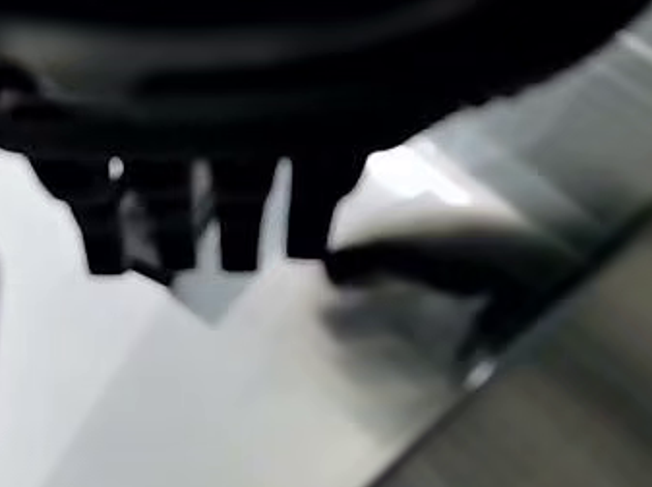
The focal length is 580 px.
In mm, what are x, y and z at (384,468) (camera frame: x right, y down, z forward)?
(10, 40, 105)

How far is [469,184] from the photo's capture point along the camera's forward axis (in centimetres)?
11.5

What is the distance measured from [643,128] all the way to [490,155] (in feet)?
0.076

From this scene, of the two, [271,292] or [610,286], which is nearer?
[610,286]

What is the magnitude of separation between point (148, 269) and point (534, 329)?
0.281 ft

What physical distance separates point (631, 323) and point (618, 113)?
0.034m

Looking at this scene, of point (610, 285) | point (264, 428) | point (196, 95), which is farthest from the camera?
point (264, 428)

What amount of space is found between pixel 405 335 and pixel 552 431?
0.029 m

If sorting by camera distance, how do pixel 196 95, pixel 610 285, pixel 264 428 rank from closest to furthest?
pixel 196 95 < pixel 610 285 < pixel 264 428

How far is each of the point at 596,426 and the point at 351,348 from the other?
0.144 ft

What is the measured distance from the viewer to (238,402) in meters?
0.140

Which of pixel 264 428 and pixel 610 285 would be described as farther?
pixel 264 428

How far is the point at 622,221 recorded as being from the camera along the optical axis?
96 millimetres

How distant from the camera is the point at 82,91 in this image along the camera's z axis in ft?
0.193

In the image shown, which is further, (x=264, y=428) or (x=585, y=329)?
(x=264, y=428)

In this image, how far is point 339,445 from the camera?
0.364 ft

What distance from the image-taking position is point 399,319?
11.4cm

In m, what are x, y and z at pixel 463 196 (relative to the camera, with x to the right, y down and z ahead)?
(0.025, -0.008, 0.115)

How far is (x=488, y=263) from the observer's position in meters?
0.107

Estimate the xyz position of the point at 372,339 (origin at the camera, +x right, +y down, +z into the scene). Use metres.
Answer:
(0.009, 0.019, 0.116)

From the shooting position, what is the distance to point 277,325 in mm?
138

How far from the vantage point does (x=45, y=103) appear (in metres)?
0.061

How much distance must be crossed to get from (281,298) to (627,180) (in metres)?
0.072
